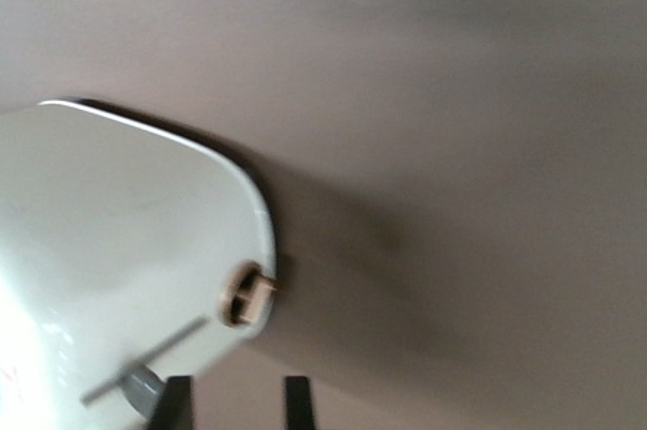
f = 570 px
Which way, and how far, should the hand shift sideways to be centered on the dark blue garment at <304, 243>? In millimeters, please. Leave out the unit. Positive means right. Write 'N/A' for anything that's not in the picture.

N/A

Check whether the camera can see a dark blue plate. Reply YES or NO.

NO.

